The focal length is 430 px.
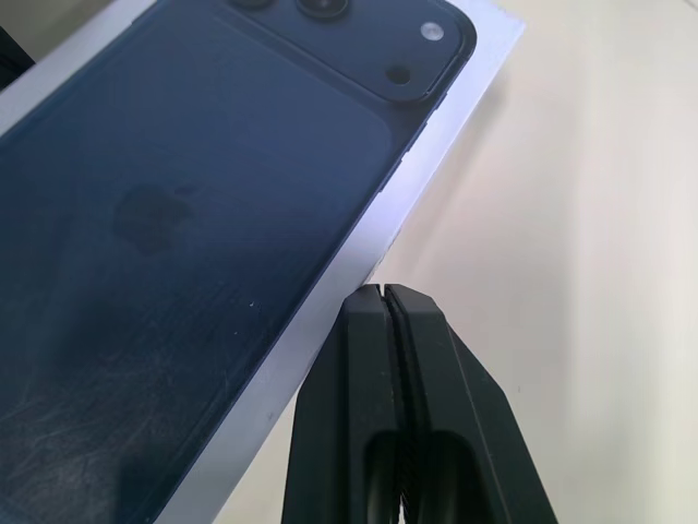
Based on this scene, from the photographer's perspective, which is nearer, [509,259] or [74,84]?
[74,84]

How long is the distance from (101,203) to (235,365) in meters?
0.046

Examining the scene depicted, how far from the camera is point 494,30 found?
12.5 cm

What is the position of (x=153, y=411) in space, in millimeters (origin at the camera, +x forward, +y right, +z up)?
(81, -36, -28)

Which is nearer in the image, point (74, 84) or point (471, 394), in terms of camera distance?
point (471, 394)

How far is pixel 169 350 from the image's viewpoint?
0.085 meters

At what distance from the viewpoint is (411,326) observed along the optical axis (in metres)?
0.073

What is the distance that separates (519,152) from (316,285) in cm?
10.5

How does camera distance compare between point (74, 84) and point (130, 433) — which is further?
point (74, 84)

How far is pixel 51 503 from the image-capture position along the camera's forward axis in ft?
0.242

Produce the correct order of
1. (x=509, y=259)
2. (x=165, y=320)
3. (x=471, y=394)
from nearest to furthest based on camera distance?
(x=471, y=394), (x=165, y=320), (x=509, y=259)

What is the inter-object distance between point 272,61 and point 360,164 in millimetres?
36

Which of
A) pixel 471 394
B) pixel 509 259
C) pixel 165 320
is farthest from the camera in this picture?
pixel 509 259

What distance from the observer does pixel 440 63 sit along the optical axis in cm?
11.7

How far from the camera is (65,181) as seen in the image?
0.093m

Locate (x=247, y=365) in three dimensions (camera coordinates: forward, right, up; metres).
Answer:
(0.087, -0.019, -0.021)

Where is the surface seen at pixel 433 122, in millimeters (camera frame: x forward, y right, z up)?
(112, 24, 36)

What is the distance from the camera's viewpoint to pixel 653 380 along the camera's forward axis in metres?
0.148

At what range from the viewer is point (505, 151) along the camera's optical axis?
0.156 meters

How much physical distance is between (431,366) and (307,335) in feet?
0.106

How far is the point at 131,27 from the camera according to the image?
4.24 inches

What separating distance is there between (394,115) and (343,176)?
0.075ft

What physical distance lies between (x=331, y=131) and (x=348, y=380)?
2.61 inches
